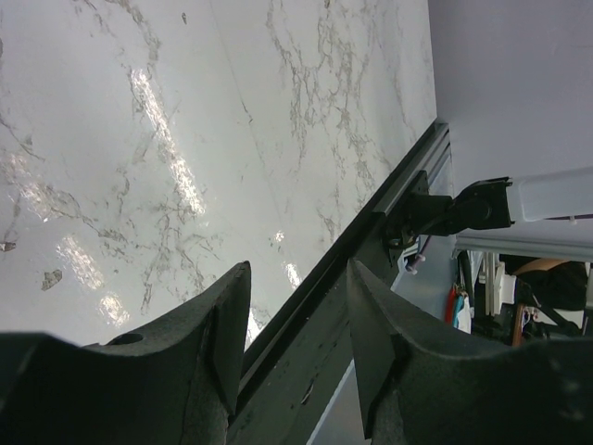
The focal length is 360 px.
Which sits further from the lens, the point at [388, 324] or the point at [398, 103]?
Answer: point at [398, 103]
Answer this for the image: the point at [143, 237] closer to the camera than the point at [433, 176]?
Answer: Yes
How far from the camera would you say the point at [321, 128] is? (in millimeters) Number only.
Answer: 364
How far away from the viewer does the point at [263, 171] sit? (in millimeters) Number only.
Answer: 297
If I'm looking through this camera, how far away is the point at [277, 176]? (in millimeters) Number only.
Answer: 313
Give the 3D distance separating the point at [277, 176] and the point at [398, 103]. (in millimeters) Number only.
Answer: 308
